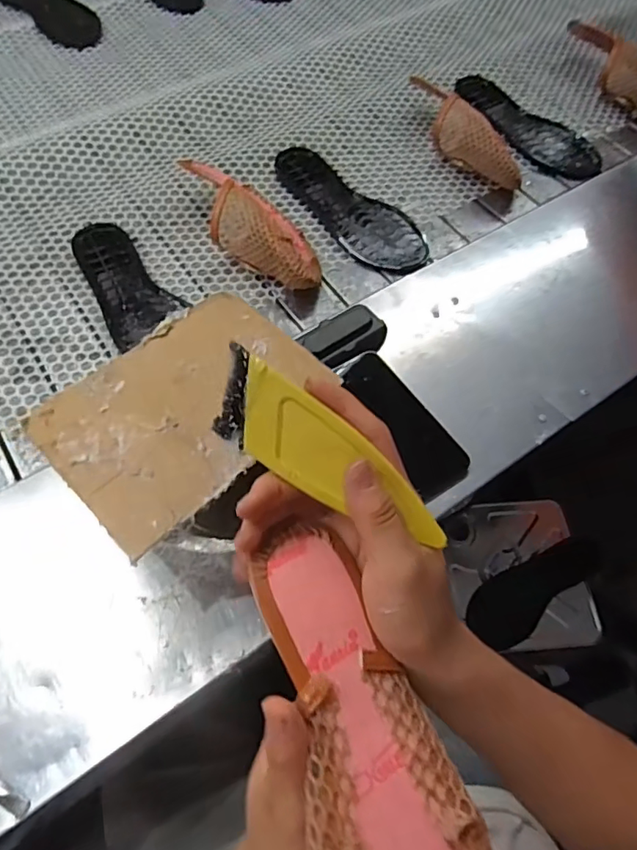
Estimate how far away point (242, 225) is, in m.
0.600
